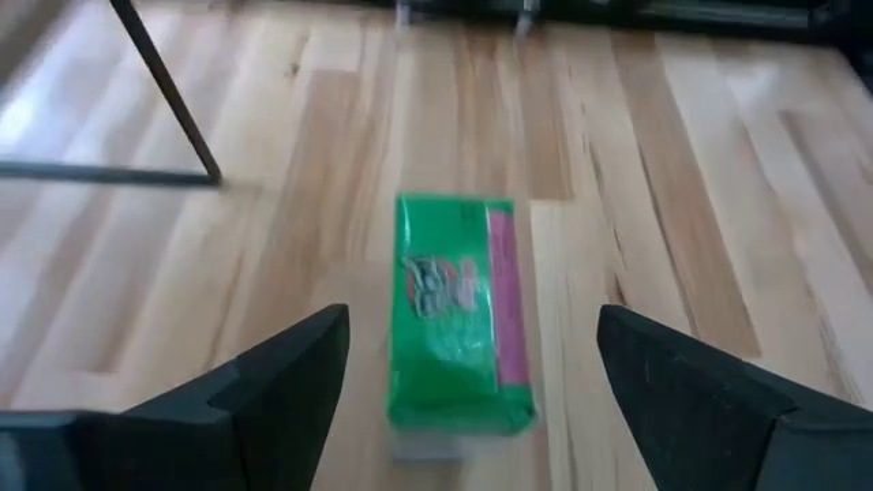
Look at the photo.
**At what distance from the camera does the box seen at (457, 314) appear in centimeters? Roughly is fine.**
13

